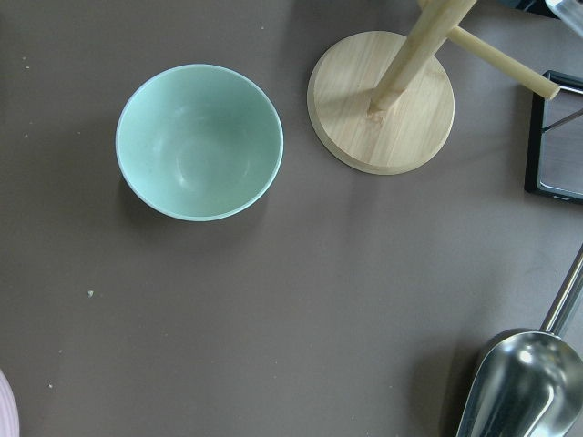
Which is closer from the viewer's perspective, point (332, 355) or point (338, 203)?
point (332, 355)

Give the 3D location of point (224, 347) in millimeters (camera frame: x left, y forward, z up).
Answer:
(60, 372, -115)

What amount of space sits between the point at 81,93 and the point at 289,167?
0.21m

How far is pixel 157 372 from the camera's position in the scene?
362 millimetres

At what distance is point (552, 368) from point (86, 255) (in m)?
0.42

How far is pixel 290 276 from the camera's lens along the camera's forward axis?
38.9 centimetres

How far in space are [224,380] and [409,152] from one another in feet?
0.90

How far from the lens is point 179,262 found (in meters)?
0.38

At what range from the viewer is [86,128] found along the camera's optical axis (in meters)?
0.39

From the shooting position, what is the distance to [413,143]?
0.41 meters

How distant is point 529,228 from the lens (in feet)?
1.39

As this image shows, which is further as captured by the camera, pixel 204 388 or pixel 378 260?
pixel 378 260

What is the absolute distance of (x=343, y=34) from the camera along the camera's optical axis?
1.443ft

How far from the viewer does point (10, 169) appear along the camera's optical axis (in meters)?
0.38

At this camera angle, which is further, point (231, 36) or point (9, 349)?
point (231, 36)

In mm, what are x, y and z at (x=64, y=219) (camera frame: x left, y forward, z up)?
(204, 376, -2)

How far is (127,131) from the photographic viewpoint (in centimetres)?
34.3

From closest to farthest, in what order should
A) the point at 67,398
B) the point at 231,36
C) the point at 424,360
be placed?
1. the point at 67,398
2. the point at 424,360
3. the point at 231,36

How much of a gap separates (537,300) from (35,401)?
0.46 m

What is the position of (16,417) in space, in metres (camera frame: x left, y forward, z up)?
(0.219, 0.332, -0.159)

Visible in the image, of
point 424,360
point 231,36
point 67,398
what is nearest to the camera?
point 67,398

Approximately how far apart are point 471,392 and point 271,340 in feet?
0.58
